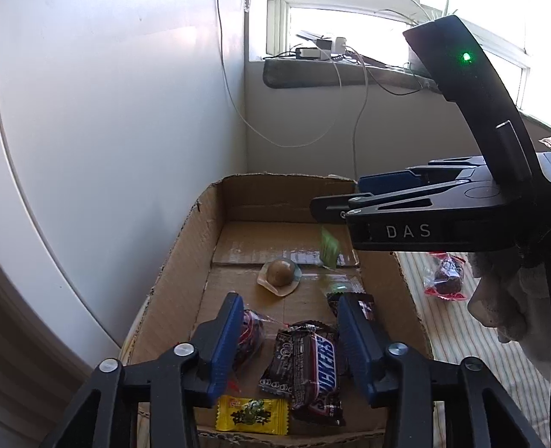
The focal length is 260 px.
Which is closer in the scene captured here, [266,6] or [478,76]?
[478,76]

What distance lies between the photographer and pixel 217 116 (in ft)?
1.504

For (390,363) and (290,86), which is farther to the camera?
(290,86)

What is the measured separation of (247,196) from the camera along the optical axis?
0.314 m

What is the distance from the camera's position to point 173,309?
17.9 cm

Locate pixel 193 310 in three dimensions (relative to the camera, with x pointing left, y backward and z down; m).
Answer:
(0.071, -0.210, 0.074)

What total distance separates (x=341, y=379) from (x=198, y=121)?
1.270 ft

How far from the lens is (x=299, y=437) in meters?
0.127

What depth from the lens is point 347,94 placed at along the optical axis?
0.591m

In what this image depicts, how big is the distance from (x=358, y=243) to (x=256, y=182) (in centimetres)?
20.2

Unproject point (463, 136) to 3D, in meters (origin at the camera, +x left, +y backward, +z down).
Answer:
(-0.534, -0.584, -0.258)

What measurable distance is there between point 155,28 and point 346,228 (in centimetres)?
32.8

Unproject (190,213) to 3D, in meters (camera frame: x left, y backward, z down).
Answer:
(0.080, -0.238, -0.010)

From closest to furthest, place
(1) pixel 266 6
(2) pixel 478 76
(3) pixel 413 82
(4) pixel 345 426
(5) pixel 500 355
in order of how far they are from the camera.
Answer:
(2) pixel 478 76, (4) pixel 345 426, (5) pixel 500 355, (3) pixel 413 82, (1) pixel 266 6

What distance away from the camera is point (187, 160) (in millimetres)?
360

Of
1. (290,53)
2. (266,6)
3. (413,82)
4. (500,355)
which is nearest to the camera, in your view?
(500,355)

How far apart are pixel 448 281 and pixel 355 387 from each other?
13.6 cm

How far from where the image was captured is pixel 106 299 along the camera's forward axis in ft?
0.628

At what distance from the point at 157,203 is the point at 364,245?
250 mm

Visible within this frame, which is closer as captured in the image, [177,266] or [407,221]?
[407,221]

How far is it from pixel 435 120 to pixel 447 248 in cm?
67.8

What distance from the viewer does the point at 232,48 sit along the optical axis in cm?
47.4

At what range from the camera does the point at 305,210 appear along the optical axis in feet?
1.042
